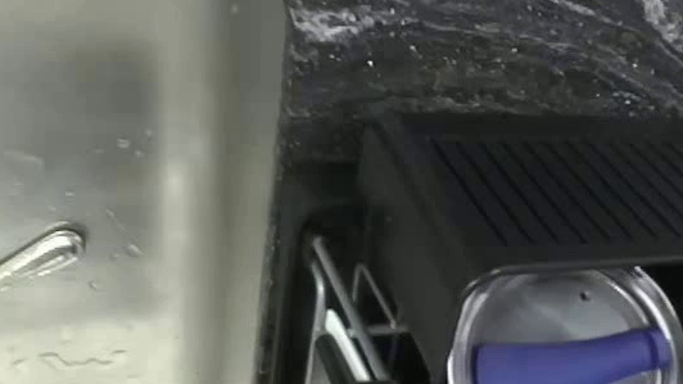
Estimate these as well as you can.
Estimate the true distance between pixel x=90, y=236 and pixel x=679, y=361.
around 38.0 cm
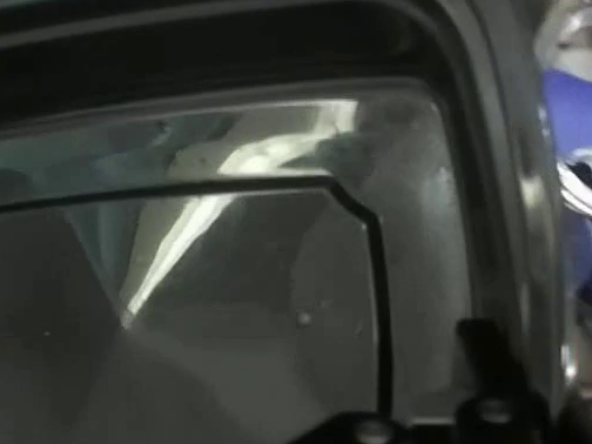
Estimate the true distance between pixel x=496, y=381 and pixel x=555, y=209.
around 3.0 cm
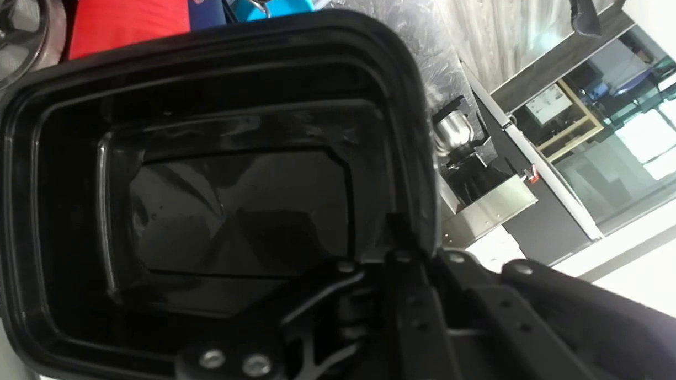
Estimate the true distance between pixel x=129, y=26 and pixel x=41, y=169.
around 9.8 cm
